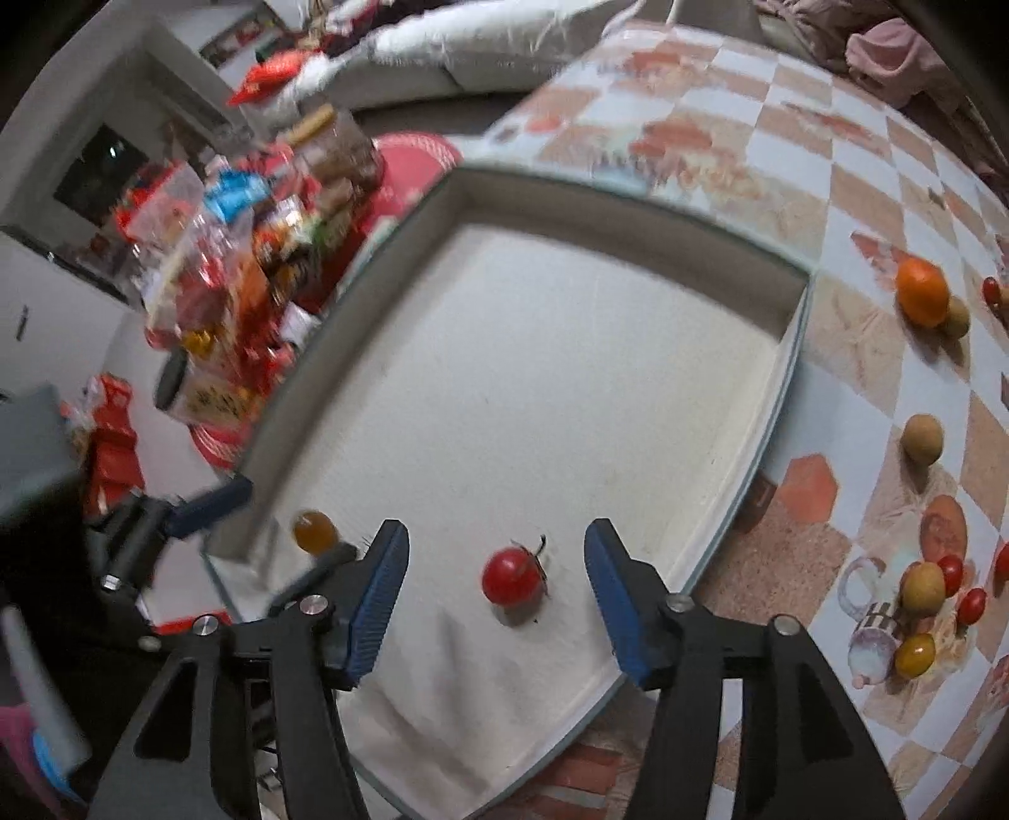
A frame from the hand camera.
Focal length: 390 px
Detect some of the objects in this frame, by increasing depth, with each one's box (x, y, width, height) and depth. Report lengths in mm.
red cherry tomato: [482, 545, 63, 62], 135 mm
white rectangular tray: [206, 166, 602, 654], 180 mm
plastic snack package: [155, 348, 107, 83], 412 mm
plastic snack package: [145, 209, 108, 130], 484 mm
plastic snack package: [278, 103, 103, 93], 491 mm
plastic snack package: [252, 196, 57, 81], 511 mm
plastic snack package: [204, 168, 67, 57], 523 mm
red round placemat: [190, 425, 58, 45], 566 mm
red round placemat: [358, 132, 104, 104], 595 mm

